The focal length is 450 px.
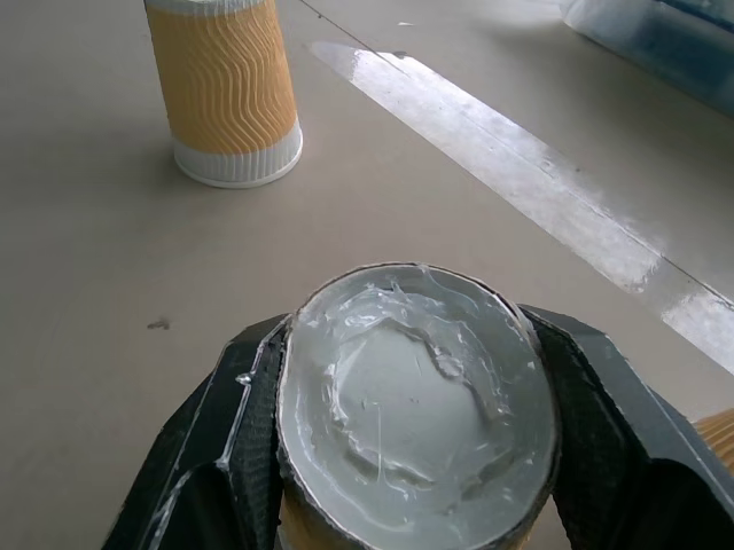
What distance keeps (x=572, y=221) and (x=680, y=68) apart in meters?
0.183

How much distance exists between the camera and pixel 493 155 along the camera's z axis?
0.862ft

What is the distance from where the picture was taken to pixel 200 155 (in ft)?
0.736

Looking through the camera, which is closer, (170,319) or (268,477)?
(268,477)

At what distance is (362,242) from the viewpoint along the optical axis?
21.8 cm

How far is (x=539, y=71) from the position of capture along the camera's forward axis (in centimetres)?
32.2

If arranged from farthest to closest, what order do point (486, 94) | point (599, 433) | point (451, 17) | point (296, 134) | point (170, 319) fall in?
1. point (451, 17)
2. point (486, 94)
3. point (296, 134)
4. point (170, 319)
5. point (599, 433)

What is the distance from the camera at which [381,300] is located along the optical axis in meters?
0.093

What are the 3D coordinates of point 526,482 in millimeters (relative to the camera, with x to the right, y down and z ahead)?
(26, 32, 70)

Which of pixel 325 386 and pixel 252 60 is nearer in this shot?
pixel 325 386

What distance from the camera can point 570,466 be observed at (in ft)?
0.242

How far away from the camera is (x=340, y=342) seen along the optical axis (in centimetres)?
8.7

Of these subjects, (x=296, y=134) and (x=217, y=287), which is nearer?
(x=217, y=287)

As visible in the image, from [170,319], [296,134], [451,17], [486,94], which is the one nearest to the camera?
[170,319]

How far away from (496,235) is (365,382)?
0.534 ft

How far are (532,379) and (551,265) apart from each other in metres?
0.151

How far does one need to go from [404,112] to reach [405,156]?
0.042m

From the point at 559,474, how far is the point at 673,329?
157mm

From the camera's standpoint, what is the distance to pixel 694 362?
187 mm

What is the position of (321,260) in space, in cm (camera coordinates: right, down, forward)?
(-1.9, -0.8, 21.0)

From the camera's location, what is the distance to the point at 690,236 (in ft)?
0.761

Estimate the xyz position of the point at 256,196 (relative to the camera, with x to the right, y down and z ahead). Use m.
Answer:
(-0.055, -0.042, 0.232)

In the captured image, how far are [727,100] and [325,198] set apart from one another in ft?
0.932
